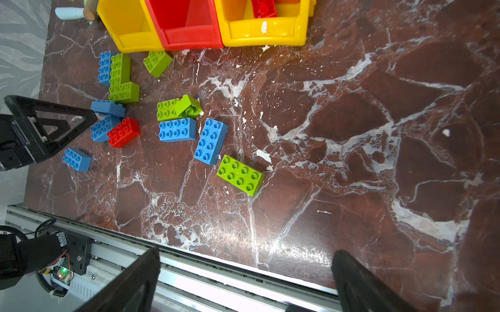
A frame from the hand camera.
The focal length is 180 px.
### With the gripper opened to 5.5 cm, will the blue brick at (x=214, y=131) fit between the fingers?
yes

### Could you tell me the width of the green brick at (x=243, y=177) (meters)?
0.031 m

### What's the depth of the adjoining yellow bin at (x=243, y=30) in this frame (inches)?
9.6 in

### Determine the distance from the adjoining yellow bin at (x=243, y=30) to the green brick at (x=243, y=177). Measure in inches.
7.5 in

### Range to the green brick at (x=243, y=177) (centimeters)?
24.7 cm

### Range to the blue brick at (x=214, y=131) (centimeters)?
27.3 cm

